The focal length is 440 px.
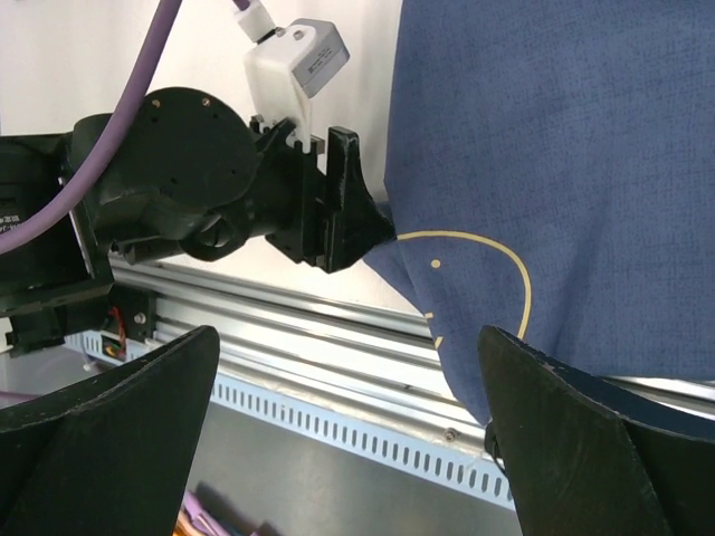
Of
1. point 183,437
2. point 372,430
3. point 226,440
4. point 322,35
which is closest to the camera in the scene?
point 183,437

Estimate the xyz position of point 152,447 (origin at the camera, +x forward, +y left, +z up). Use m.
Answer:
(0.100, 0.047, -0.040)

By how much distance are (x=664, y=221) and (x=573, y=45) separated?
0.140m

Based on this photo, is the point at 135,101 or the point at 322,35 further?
the point at 322,35

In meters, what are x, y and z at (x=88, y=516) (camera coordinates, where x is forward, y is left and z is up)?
(0.076, 0.047, -0.043)

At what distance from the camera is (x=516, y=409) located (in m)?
0.115

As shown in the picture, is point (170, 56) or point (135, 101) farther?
point (170, 56)

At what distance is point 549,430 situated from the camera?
0.317 ft

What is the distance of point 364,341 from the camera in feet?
1.382

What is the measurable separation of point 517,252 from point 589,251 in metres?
0.052

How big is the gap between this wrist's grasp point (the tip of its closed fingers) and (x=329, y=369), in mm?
306

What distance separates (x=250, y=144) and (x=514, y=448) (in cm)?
16.6

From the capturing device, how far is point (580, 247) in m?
0.326

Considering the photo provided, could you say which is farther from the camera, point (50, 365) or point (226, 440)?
point (50, 365)

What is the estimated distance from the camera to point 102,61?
520 millimetres

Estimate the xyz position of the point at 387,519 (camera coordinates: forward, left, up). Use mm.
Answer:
(436, -30, -249)

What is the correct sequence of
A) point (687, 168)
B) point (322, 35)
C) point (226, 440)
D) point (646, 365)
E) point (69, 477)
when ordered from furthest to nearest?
point (226, 440) → point (646, 365) → point (687, 168) → point (322, 35) → point (69, 477)

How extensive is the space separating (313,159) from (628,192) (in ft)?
0.733

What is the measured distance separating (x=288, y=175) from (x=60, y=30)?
1.601ft

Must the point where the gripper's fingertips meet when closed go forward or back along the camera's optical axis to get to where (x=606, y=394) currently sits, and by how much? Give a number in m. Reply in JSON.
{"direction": "back", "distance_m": 0.061}

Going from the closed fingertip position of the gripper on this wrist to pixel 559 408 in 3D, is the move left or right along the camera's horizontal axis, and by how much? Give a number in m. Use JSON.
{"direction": "right", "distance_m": 0.046}

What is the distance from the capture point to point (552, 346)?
13.36 inches

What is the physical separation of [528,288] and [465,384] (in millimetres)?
93

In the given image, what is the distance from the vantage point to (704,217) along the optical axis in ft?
0.956

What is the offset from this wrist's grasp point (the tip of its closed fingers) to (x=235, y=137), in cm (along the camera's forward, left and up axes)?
(5.2, 5.3, 8.2)

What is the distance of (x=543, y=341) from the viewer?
13.23 inches

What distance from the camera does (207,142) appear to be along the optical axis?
19.5 cm
